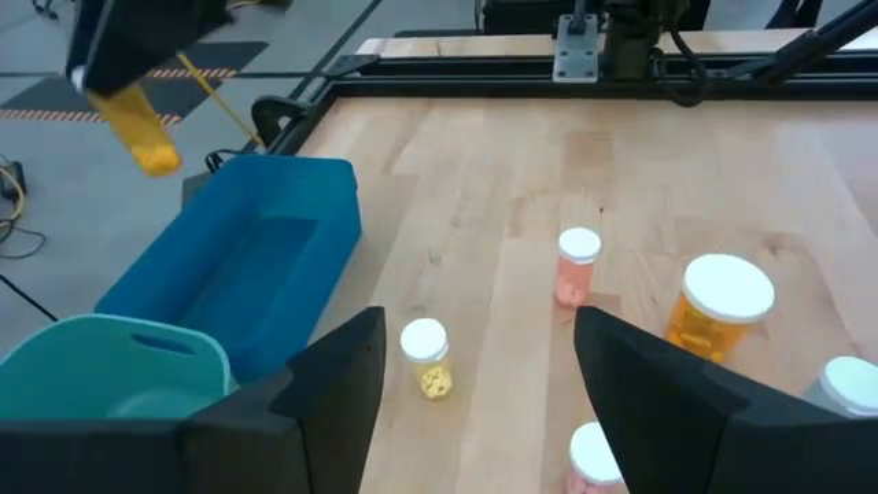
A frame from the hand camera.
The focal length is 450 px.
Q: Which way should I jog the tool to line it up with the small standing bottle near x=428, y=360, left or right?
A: Left
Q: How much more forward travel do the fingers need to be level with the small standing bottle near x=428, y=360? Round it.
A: 12 centimeters
